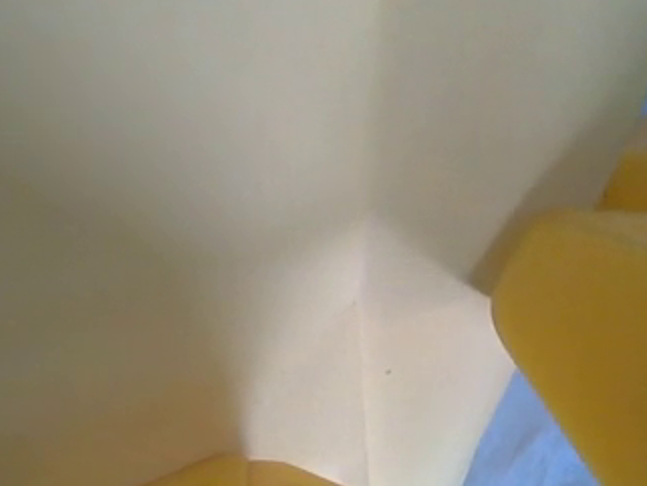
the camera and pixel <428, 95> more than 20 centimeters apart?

no

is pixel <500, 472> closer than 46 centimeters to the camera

yes

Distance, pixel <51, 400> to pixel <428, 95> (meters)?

0.057 meters

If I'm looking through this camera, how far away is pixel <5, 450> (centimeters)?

6.7 centimeters

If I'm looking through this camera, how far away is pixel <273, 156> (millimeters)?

81 millimeters

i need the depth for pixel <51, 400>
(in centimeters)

6.9 centimeters

